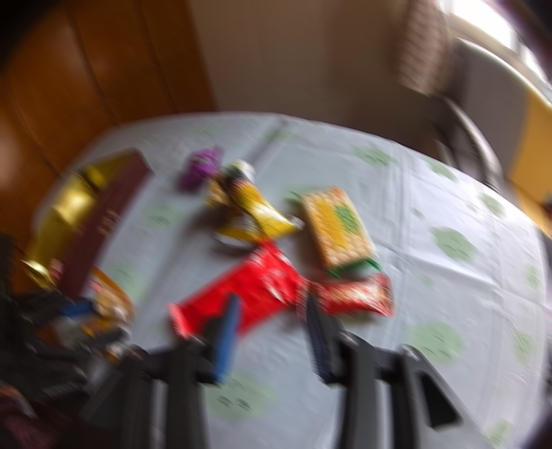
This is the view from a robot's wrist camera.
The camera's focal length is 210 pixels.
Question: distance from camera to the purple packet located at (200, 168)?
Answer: about 25.0 centimeters

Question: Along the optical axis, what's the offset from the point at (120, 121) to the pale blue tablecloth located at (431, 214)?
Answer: about -53.2 centimeters

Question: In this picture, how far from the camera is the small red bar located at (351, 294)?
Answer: about 15.9 centimeters

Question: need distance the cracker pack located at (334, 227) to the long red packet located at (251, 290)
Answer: about 9.4 centimeters

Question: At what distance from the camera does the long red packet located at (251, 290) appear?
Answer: about 17.0 centimeters

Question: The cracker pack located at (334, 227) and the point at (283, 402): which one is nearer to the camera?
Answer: the point at (283, 402)

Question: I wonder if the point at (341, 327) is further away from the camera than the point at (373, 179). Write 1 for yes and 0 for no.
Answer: 0

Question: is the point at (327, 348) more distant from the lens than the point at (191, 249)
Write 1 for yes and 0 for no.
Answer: 0

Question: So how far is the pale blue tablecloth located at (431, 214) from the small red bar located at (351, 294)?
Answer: about 16.1 centimeters

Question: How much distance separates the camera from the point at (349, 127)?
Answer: about 108.5 centimeters

